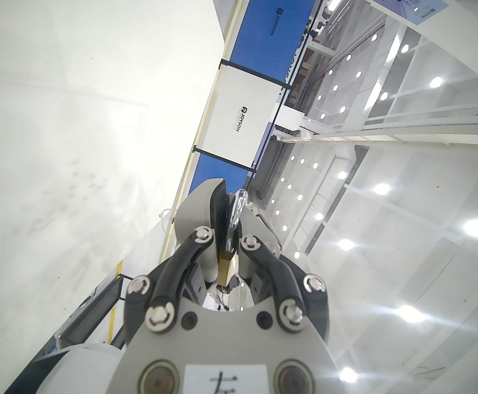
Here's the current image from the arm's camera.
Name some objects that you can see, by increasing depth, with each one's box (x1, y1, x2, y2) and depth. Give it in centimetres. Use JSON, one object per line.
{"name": "blue display board", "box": [230, 0, 314, 81], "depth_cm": 234.9}
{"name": "white display board", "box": [200, 65, 281, 166], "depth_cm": 278.9}
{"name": "blue display board", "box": [189, 154, 248, 194], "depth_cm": 332.7}
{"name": "ceiling light", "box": [398, 305, 425, 323], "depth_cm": 440.6}
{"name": "ceiling light", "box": [373, 183, 390, 196], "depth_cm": 627.7}
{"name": "ceiling light", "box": [338, 239, 355, 251], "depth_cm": 672.5}

